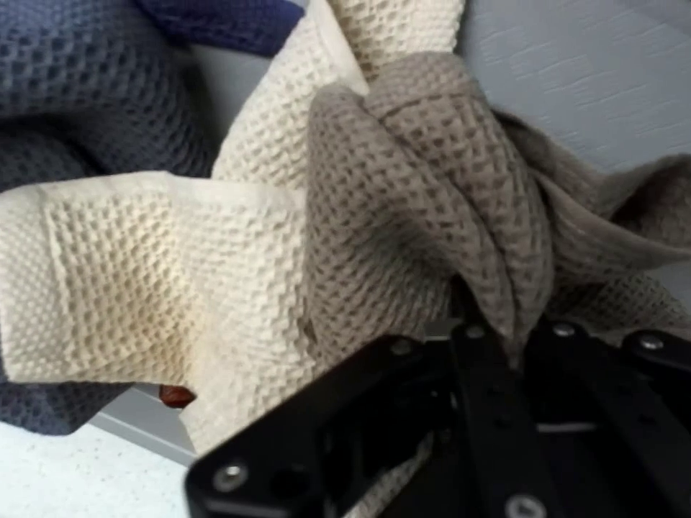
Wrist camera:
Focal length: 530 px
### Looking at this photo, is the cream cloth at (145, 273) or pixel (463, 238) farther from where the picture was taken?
Farther: the cream cloth at (145, 273)

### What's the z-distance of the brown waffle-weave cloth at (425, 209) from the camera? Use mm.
About 119 millimetres from the camera.

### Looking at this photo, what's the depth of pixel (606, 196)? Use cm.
Looks like 13.0 centimetres.

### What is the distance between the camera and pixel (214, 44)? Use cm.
Close to 19.8 centimetres.

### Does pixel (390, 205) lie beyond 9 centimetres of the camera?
Yes

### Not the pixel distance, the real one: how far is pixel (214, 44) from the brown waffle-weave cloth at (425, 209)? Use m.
Best guess: 0.123 metres.

